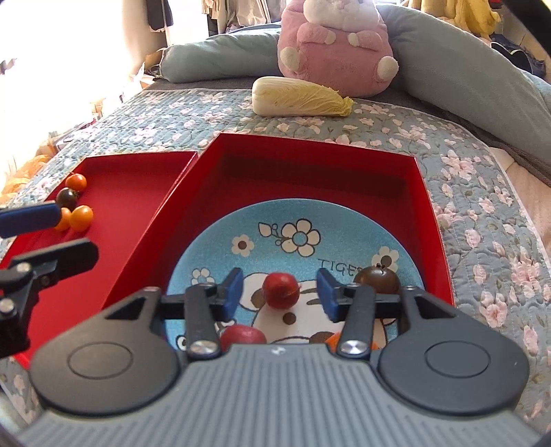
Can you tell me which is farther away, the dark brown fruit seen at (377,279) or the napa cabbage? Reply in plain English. The napa cabbage is deeper.
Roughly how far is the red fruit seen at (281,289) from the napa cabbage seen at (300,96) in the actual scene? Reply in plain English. Approximately 39.2 cm.
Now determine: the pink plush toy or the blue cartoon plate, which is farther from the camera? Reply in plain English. the pink plush toy
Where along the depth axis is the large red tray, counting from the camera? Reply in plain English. Roughly 30.2 cm from the viewpoint.
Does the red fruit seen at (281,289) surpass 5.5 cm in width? No
